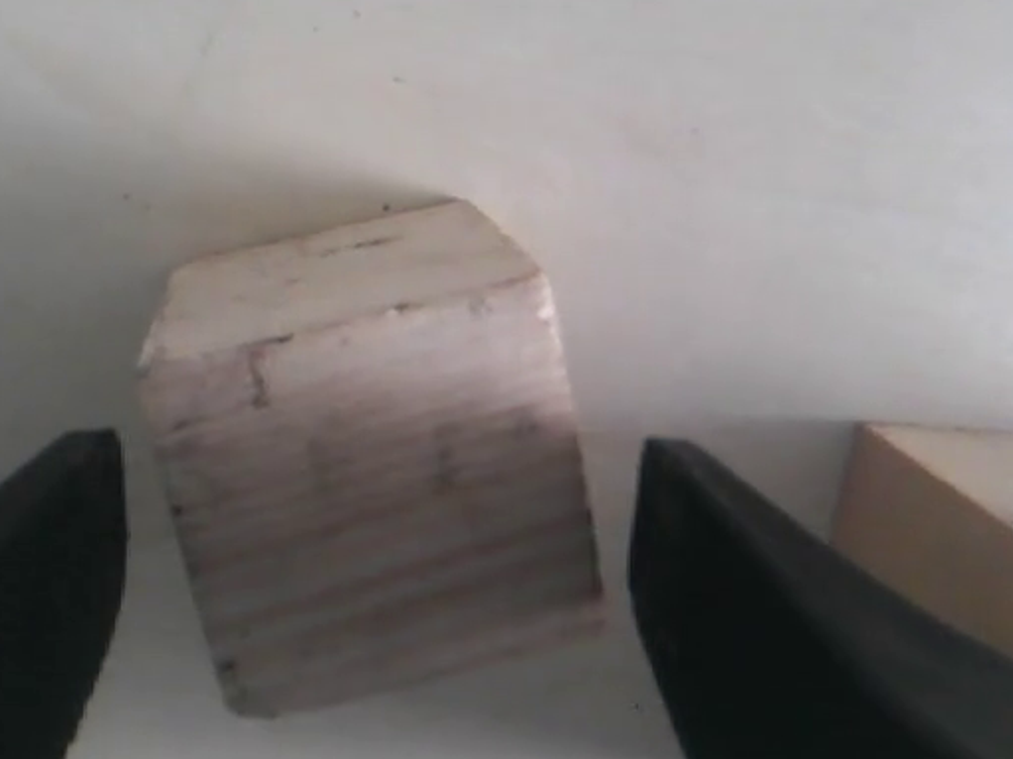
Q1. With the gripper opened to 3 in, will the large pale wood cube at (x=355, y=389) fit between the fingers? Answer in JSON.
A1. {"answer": true}

